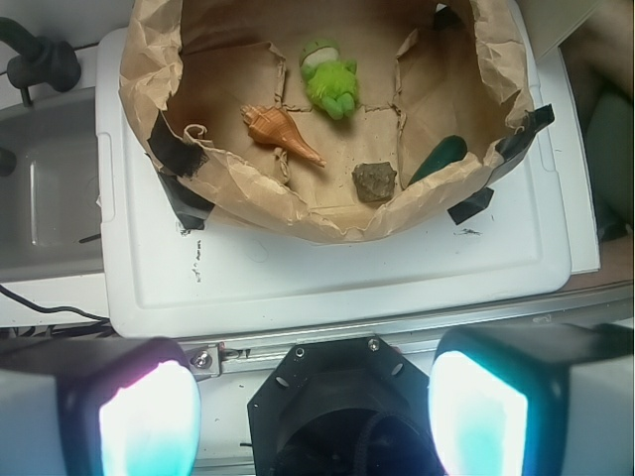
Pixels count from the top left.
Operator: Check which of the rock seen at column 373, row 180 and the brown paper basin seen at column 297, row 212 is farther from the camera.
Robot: rock
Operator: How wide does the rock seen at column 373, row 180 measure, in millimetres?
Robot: 33
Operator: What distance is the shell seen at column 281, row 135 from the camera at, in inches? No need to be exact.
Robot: 10
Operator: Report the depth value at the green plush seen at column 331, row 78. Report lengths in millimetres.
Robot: 264
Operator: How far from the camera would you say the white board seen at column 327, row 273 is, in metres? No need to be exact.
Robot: 0.29
